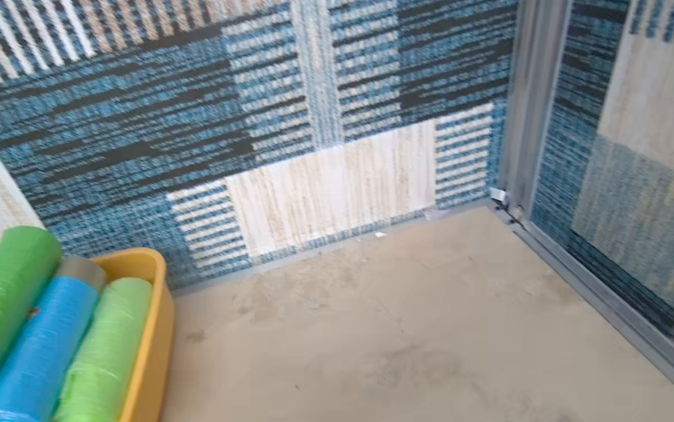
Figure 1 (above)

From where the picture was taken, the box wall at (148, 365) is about 299 millimeters away.
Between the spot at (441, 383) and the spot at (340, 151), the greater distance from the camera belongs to the spot at (340, 151).
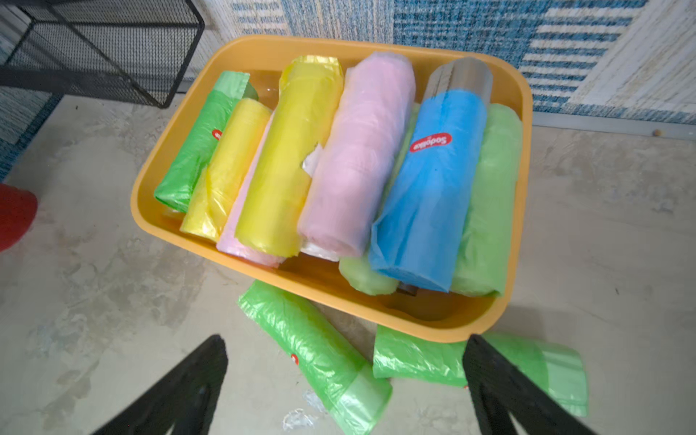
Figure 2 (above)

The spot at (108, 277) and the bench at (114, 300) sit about 32 millimeters from each other.
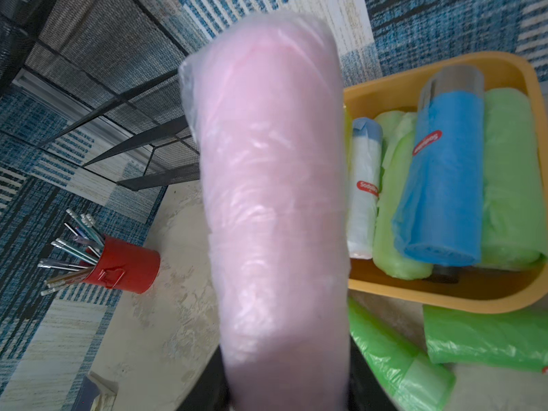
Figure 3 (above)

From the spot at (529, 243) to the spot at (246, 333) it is 190 millimeters.
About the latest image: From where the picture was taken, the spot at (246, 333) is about 60 millimeters away.
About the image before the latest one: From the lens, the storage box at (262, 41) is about 301 millimeters away.
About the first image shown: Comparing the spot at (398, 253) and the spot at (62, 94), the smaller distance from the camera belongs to the spot at (62, 94).
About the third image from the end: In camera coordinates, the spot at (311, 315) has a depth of 406 millimeters.
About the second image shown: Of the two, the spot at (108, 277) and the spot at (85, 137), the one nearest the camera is the spot at (108, 277).
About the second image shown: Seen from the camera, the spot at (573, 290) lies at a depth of 226 millimeters.
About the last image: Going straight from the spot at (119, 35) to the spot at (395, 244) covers 490 millimeters.
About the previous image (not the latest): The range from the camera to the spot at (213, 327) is 269 millimeters.
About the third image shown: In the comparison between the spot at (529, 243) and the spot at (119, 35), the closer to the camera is the spot at (529, 243).
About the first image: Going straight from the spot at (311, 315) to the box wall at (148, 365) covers 170 millimeters.
